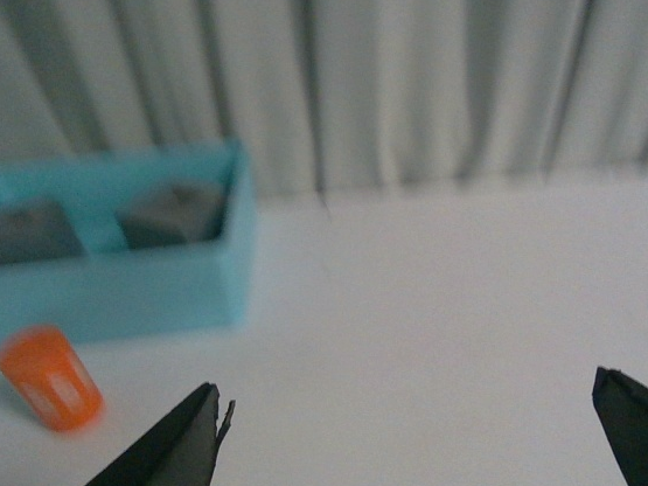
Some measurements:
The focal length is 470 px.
Laterally, the cylinder at (x=50, y=377) lies away from the gripper tips by 229 mm to the left.
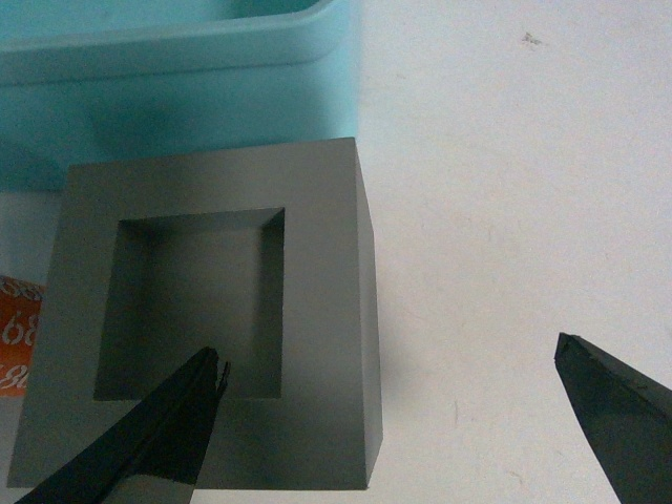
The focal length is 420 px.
Laterally, the square-recess cube at (x=316, y=264) lies away from the gripper tips by 13 mm to the left.
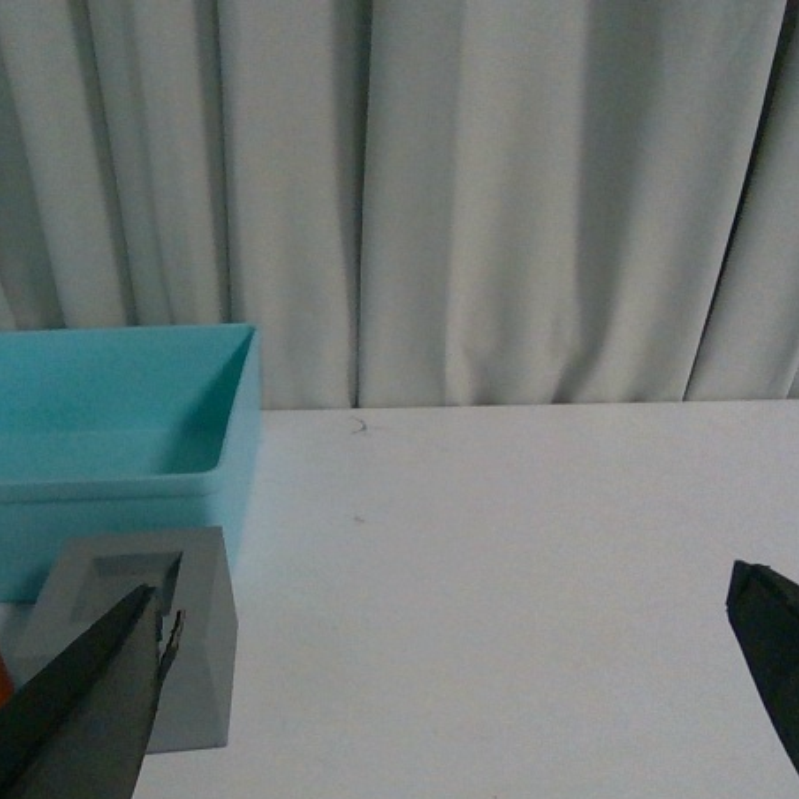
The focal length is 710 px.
Laterally, the square-recess cube at (x=204, y=644) lies away from the gripper tips by 84 mm to the left.
